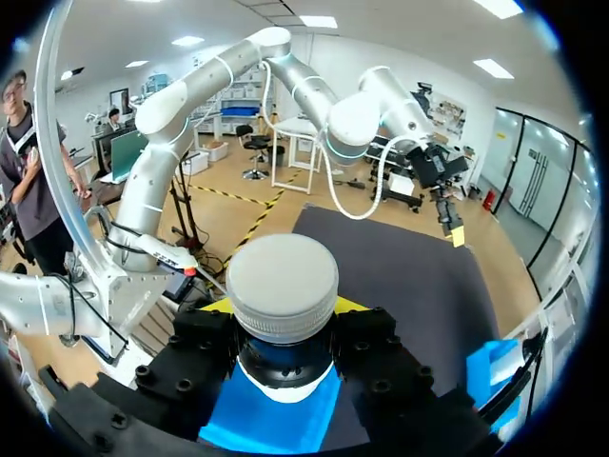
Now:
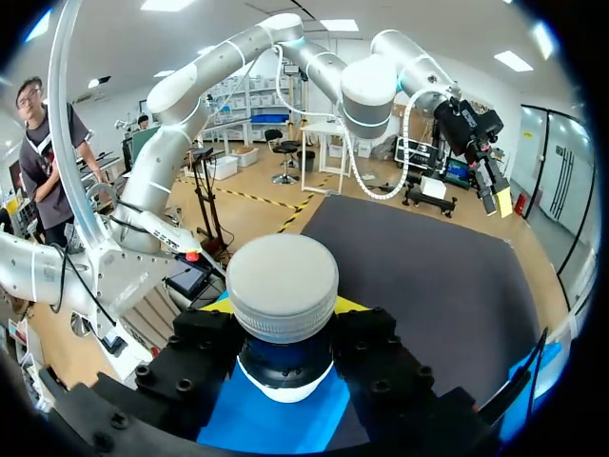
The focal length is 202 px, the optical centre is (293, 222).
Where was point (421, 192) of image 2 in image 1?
[388, 189]
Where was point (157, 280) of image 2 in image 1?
[158, 295]
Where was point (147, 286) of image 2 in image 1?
[150, 302]
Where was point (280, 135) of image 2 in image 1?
[250, 130]
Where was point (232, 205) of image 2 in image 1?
[204, 201]
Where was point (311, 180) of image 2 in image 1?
[281, 175]
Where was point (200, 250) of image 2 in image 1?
[195, 265]
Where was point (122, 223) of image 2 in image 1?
[120, 246]
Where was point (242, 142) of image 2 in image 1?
[211, 135]
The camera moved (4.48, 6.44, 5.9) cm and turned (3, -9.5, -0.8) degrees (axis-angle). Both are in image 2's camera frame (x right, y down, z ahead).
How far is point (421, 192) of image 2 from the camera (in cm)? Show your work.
Same point in image 1: (388, 189)
Lens distortion: too large to triangulate
Depth by eye ≈ 198.2 cm
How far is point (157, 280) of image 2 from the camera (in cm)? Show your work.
Same point in image 1: (158, 295)
Lens distortion: too large to triangulate
Depth by eye ≈ 37.3 cm
